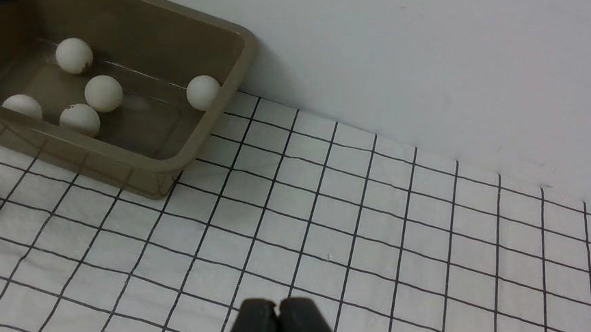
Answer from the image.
**please estimate depth for point column 278, row 149
Give it in cm.**
68.9 centimetres

**How far back is point column 439, row 146 relative to point column 372, row 281, as seen by the camera, in cm?**
12.0 centimetres

**distance from camera to point column 146, row 129, in cm?**
67.5 centimetres

**i need the depth for point column 567, row 61
Give it in cm.**
60.2 centimetres

**Kindly provide the distance between point column 278, row 149 and point column 86, row 182. Give it in cm.**
20.9 centimetres

